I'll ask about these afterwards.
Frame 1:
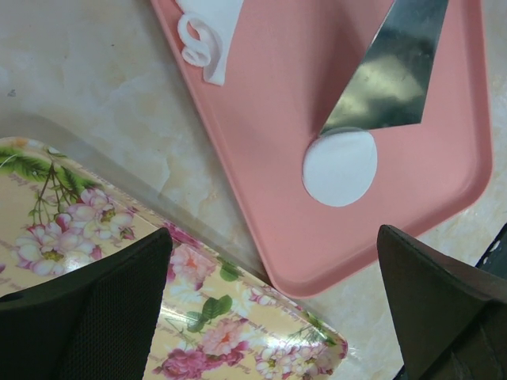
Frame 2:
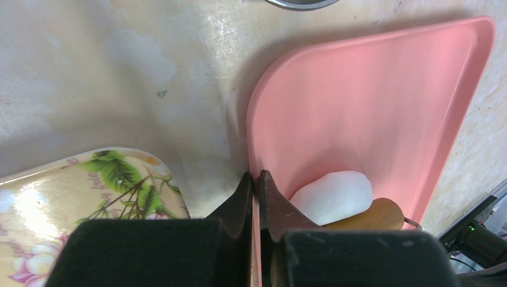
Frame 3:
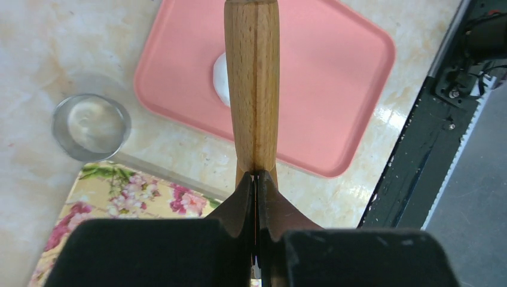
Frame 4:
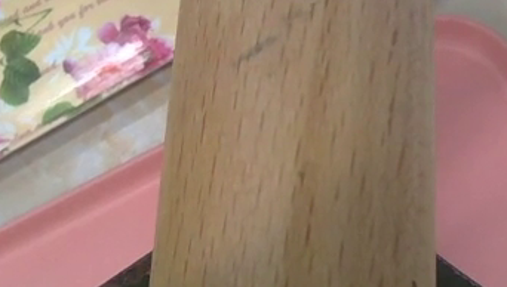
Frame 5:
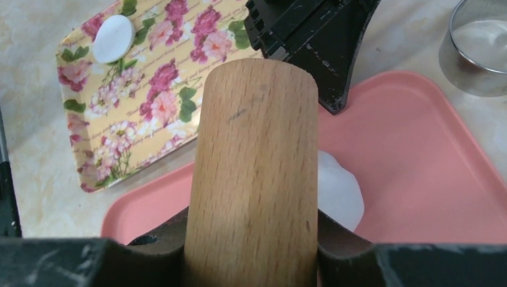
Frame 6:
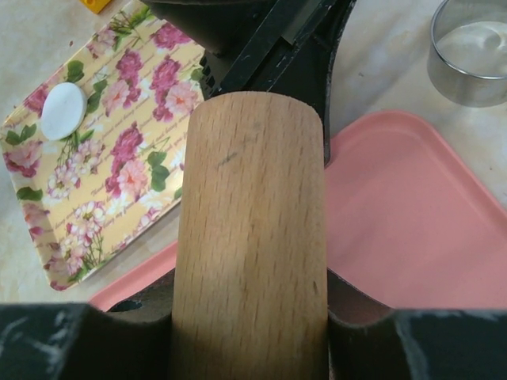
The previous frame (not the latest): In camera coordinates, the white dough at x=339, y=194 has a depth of twenty centimetres.
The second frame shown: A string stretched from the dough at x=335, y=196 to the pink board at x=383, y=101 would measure eight centimetres.
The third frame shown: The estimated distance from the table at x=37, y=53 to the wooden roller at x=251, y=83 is twenty-eight centimetres.
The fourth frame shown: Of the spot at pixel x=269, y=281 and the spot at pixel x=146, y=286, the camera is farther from the spot at pixel x=146, y=286.
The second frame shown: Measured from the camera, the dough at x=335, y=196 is seventeen centimetres away.
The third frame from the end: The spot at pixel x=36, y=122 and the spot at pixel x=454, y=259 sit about eighteen centimetres from each other.
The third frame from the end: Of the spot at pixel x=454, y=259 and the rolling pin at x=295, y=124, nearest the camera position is the rolling pin at x=295, y=124.
